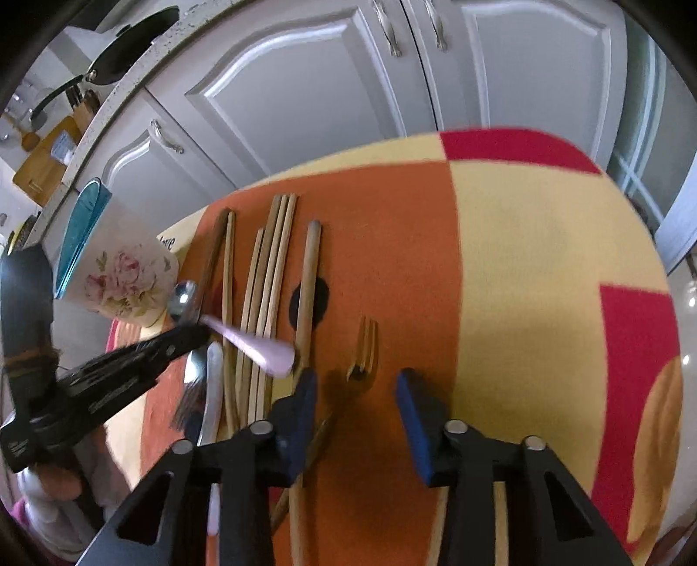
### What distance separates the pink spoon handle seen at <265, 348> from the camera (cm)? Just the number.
14.9

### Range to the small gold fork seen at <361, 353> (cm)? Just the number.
13.5

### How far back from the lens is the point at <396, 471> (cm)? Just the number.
10.8

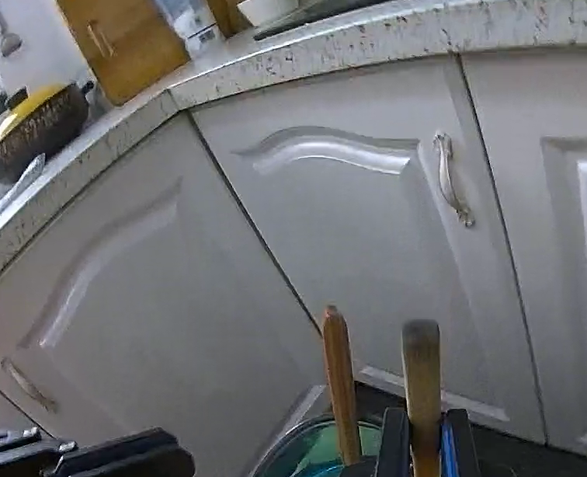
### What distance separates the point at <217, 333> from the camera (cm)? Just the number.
78.4

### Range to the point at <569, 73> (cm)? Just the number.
29.8

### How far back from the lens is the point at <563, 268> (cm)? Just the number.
42.2

